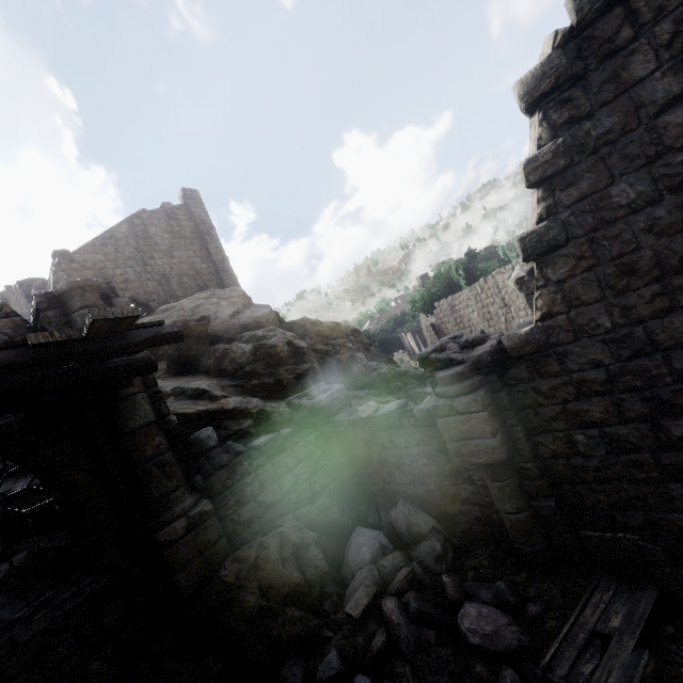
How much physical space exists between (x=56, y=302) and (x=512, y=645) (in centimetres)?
925

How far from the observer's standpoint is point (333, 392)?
10031 millimetres

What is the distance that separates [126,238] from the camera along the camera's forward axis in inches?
841

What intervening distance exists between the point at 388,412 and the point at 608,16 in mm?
7163

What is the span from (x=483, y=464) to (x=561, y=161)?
16.2 feet

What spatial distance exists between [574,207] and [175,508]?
26.9ft

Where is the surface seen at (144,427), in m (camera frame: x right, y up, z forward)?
(-3.70, -1.61, 6.41)

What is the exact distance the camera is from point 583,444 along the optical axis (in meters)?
5.59

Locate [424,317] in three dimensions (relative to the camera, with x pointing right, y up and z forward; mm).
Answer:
(12639, 3669, 52188)

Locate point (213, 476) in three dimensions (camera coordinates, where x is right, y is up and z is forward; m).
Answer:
(-2.77, -2.93, 7.42)

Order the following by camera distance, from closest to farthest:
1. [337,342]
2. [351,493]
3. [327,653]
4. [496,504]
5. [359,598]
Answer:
[327,653] → [359,598] → [496,504] → [351,493] → [337,342]

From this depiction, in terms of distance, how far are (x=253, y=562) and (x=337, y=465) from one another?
3799mm

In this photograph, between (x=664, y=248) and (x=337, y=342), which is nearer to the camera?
(x=664, y=248)

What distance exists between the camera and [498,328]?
20422 millimetres

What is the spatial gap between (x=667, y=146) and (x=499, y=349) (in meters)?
3.53

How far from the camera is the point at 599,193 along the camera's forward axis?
4668 mm

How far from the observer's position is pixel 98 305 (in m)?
6.59

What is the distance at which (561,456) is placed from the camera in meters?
5.86

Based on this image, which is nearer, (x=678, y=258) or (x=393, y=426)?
(x=678, y=258)

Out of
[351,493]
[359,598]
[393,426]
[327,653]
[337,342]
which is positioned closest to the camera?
[327,653]

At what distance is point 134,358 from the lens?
4.53m

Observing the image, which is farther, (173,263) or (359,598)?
(173,263)

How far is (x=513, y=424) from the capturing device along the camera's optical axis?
595 centimetres
